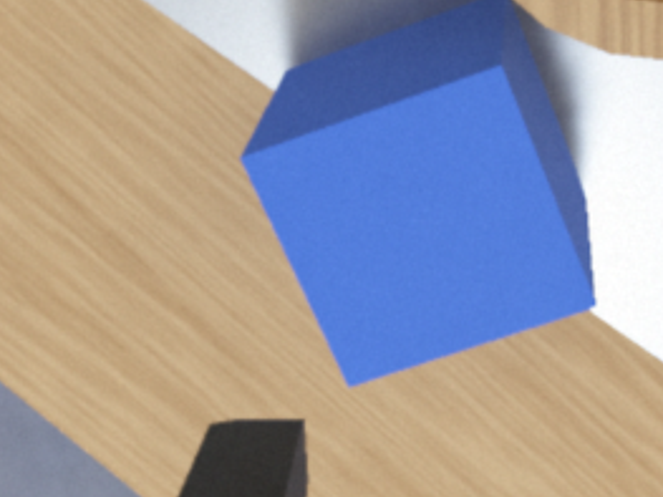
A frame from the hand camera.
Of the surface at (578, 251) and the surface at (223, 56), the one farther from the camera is the surface at (223, 56).
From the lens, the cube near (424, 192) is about 194 mm away.
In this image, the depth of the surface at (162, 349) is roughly 257 mm.
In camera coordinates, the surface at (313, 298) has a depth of 204 mm.
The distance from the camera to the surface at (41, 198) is 247 mm.
